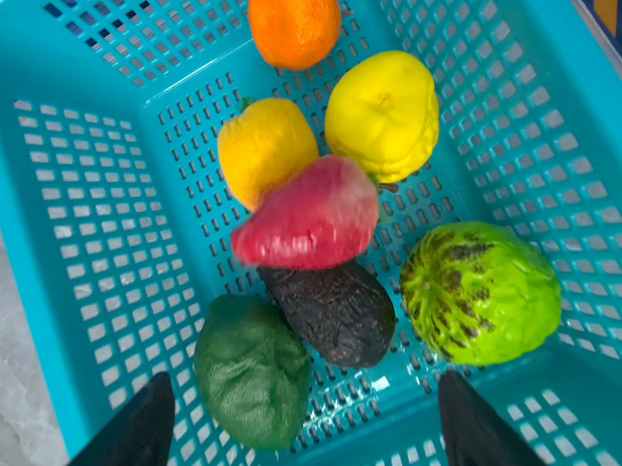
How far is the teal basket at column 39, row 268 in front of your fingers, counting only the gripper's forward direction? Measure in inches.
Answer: 2.8 inches
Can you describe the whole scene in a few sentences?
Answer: A blue-teal plastic basket with perforated sides and base holds several fruit- or vegetable-like objects in orange, yellow, red, dark brown or black, and green. The view looks down into the basket, and two dark, blurry shapes poke in at the bottom edge. A bit of grey surface shows outside the basket at the lower left.
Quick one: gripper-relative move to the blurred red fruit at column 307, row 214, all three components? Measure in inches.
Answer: Right by 0.1 inches, up by 0.6 inches, forward by 2.4 inches
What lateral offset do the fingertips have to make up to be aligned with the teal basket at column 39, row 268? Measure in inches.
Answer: Left by 5.0 inches
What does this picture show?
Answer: It shows a top-down view of colourful fruit- or vegetable-like objects in a perforated blue-teal plastic basket.
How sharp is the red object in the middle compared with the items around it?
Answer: It looks blurrier than the items around it.
